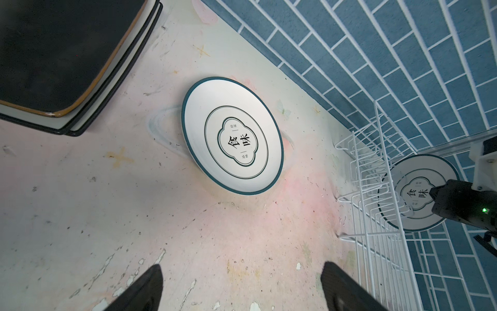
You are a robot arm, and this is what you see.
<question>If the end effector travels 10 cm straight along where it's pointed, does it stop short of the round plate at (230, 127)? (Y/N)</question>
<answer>Y</answer>
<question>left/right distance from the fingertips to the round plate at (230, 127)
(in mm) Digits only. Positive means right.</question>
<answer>-15</answer>
